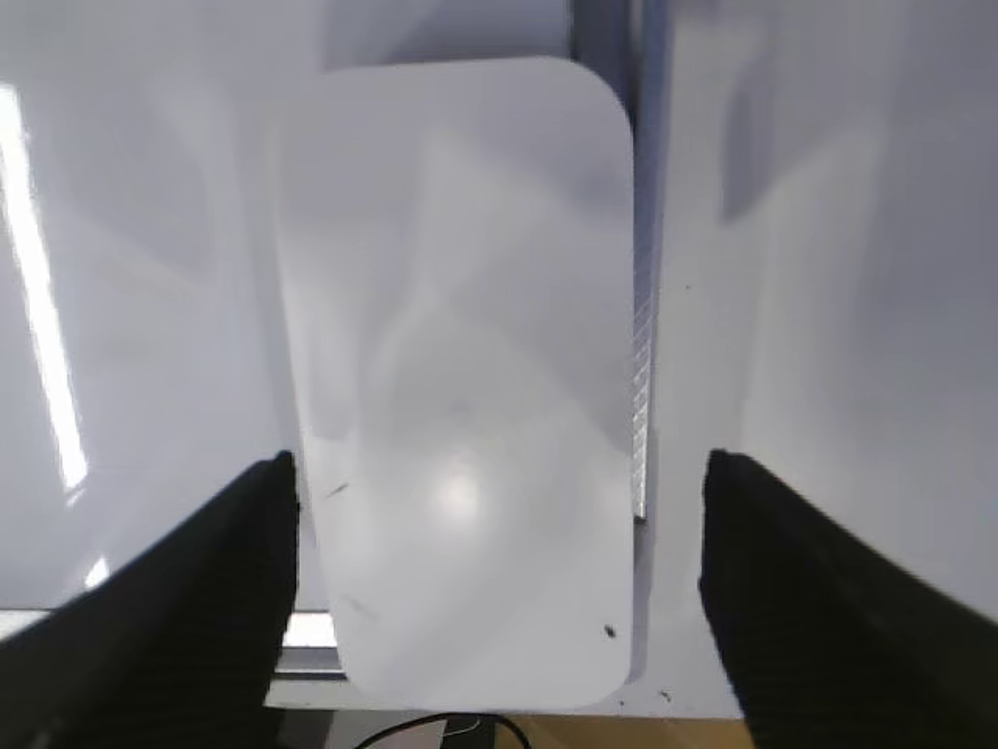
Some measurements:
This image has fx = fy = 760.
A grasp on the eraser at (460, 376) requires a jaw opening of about 0.059 m.
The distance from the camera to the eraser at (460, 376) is 0.134 m.
